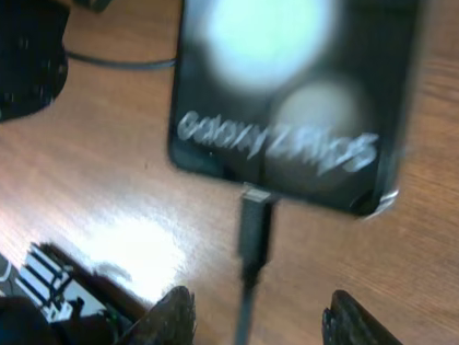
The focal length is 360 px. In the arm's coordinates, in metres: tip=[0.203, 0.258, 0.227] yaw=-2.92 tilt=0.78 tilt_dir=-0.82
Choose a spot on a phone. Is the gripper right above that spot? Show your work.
Phone: pixel (298, 46)
Spot straight below the gripper: (387, 272)
Gap right in the image ≈ 0.018 m, after correcting for the viewing angle (in raw pixels, the point is left of the landing spot)
Gap up in the image ≈ 0.063 m
Image right, in the arm's axes = (cos(yaw), sin(yaw)) = (cos(-2.92), sin(-2.92)) = (-0.976, -0.220)
Image up, in the arm's axes = (-sin(yaw), cos(yaw)) = (0.220, -0.976)
Move = gap right · image right + gap up · image up = 0.018 · (-0.976, -0.220) + 0.063 · (0.220, -0.976) = (-0.004, -0.065) m
Target = tip + move = (0.203, 0.258) + (-0.004, -0.065) = (0.199, 0.193) m
Length of the move = √((-0.004)² + (-0.065)²) = 0.065 m
Lined up (within 0.02 m)? 0.065 ≥ 0.02, so no
